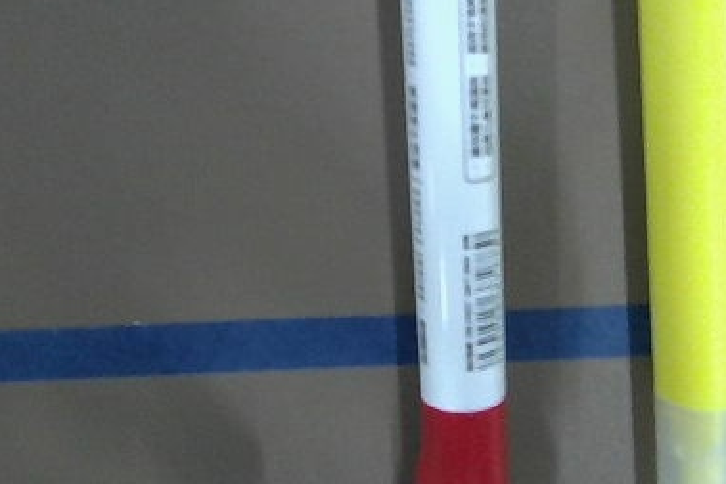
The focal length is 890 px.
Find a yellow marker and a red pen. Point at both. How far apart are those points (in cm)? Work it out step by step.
Yellow marker: at (688, 169), depth ≈ 14.4 cm
Red pen: at (454, 169), depth ≈ 14.3 cm
Offset in the image plane ≈ 3.8 cm
Depth offset = 14.4 − 14.3 = 0.1 cm
Distance = √(offset in the image plane² + depth offset²) = √(3.8² + 0.1²) = 3.8 cm
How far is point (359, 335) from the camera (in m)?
0.163
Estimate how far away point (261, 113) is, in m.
0.156
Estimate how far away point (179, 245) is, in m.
0.160
